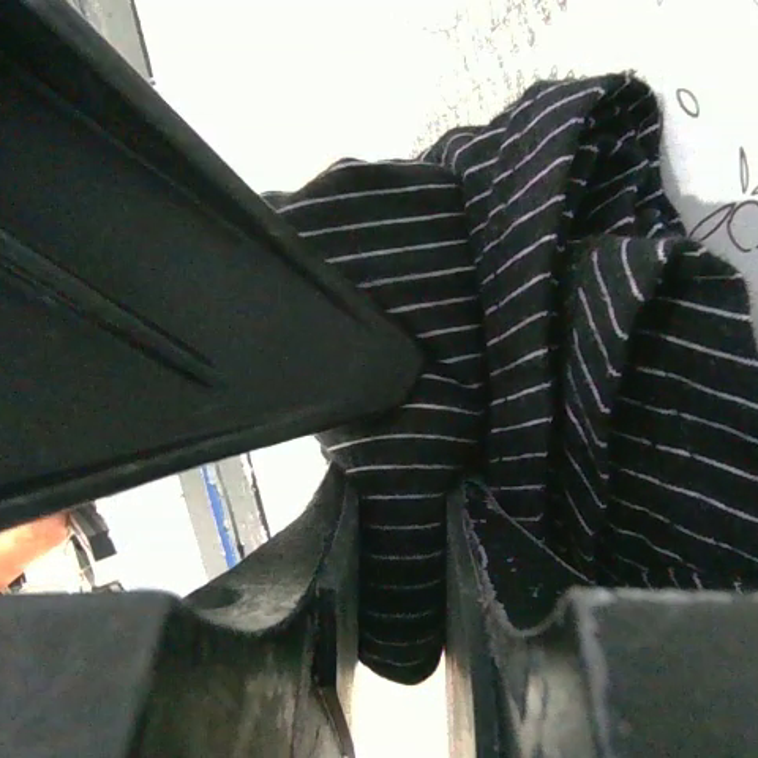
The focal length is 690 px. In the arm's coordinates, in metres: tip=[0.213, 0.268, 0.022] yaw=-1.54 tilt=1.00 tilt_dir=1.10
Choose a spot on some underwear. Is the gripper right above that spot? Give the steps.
Underwear: at (634, 363)
Spot straight below the gripper: (478, 441)
Error right in the picture ~ 0.044 m
Error up in the picture ~ 0.038 m
Picture right, in the arm's axes = (cos(yaw), sin(yaw)) = (cos(-1.54), sin(-1.54)) = (0.031, -1.000)
Picture up, in the arm's axes = (-sin(yaw), cos(yaw)) = (1.000, 0.031)
Move = error right * picture right + error up * picture up = 0.044 * (0.031, -1.000) + 0.038 * (1.000, 0.031) = (0.039, -0.043) m
Goal = tip + move = (0.213, 0.268) + (0.039, -0.043) = (0.252, 0.225) m
Length of the move = sqrt(0.039**2 + (-0.043)**2) = 0.058 m
Lined up (within 0.02 m)? 0.058 >= 0.02, so no
